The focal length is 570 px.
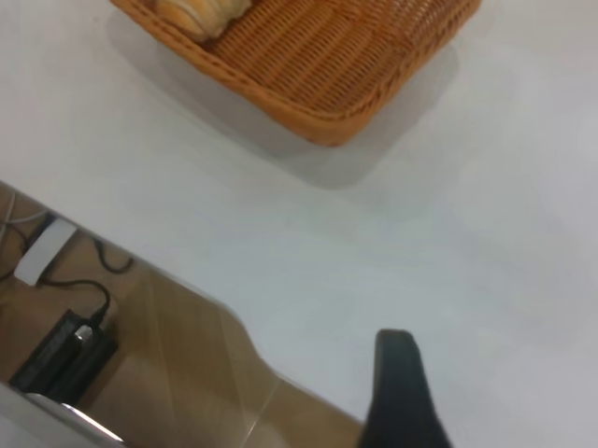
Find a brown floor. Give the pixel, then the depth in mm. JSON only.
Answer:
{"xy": [177, 355], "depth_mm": 1295}

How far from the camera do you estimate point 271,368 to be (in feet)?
1.374

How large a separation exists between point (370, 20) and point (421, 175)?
15.8 cm

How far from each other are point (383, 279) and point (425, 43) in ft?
0.591

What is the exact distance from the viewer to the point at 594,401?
41.0 cm

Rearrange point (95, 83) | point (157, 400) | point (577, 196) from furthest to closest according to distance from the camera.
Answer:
point (157, 400) > point (95, 83) > point (577, 196)

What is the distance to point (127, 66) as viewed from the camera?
525 millimetres

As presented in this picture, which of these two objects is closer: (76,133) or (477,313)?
(477,313)

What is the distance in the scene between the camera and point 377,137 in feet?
1.631

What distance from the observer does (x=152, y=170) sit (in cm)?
48.2

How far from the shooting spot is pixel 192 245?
17.95 inches

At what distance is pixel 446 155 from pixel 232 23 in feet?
0.756

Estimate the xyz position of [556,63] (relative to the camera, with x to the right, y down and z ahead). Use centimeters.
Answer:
(24.2, -15.3, 52.9)

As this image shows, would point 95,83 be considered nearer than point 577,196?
No

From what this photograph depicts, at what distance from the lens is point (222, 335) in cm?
130.7

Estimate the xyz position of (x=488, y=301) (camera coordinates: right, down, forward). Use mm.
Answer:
(149, 56, 439)

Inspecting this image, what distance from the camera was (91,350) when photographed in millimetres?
1253

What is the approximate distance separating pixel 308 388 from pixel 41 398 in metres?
0.569
